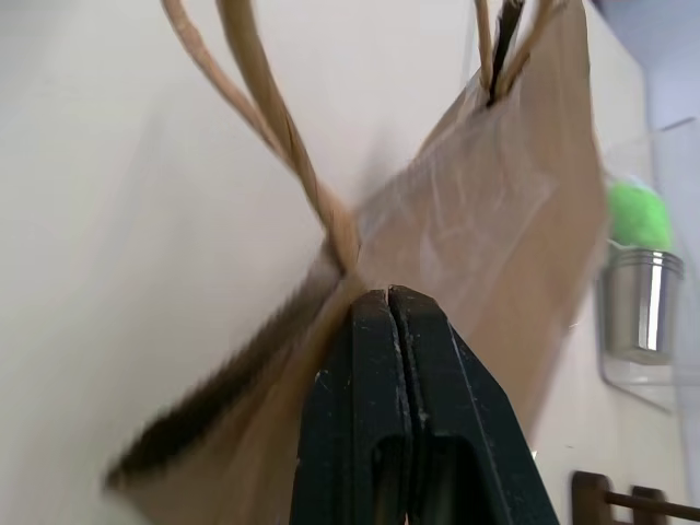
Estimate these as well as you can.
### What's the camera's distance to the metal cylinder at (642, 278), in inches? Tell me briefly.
In this image, the depth of the metal cylinder at (642, 278) is roughly 14.6 inches.

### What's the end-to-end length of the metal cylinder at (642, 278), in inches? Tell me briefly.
The maximum extent of the metal cylinder at (642, 278) is roughly 3.9 inches.

